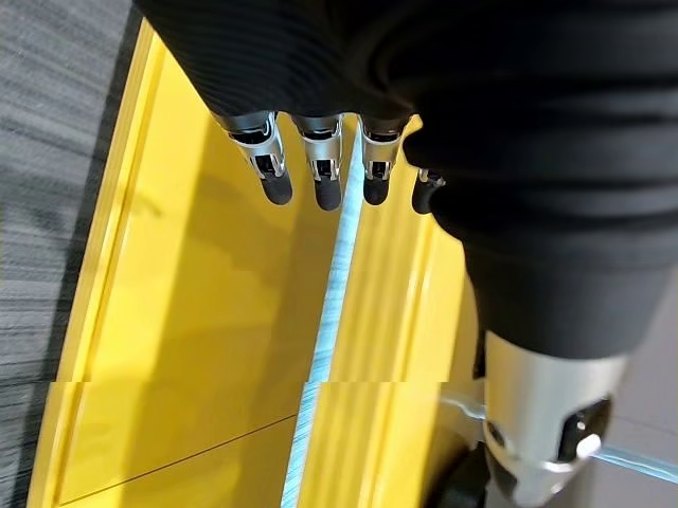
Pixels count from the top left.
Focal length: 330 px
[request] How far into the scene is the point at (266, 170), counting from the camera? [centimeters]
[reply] 13.6 centimetres.
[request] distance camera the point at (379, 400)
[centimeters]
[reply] 15.4 centimetres.
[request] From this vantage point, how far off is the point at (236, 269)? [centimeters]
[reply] 44.7 centimetres.
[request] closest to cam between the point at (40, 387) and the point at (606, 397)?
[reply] The point at (606, 397).
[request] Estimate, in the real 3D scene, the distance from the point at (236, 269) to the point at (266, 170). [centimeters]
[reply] 33.3 centimetres.
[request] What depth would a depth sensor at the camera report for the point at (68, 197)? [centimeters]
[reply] 42.8 centimetres.
